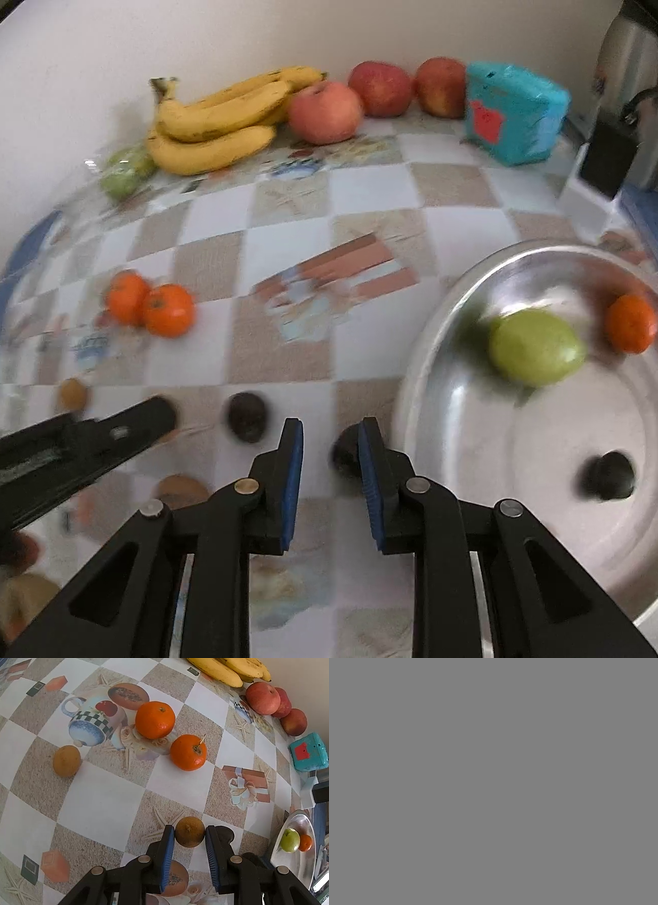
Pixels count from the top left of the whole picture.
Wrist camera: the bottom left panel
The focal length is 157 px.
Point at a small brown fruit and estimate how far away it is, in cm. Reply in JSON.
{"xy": [190, 832], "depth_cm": 11.7}
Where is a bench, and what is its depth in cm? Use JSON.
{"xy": [96, 802], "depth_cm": 11.9}
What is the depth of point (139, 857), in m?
0.078
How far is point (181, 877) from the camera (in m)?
0.140
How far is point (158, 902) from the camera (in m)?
0.122
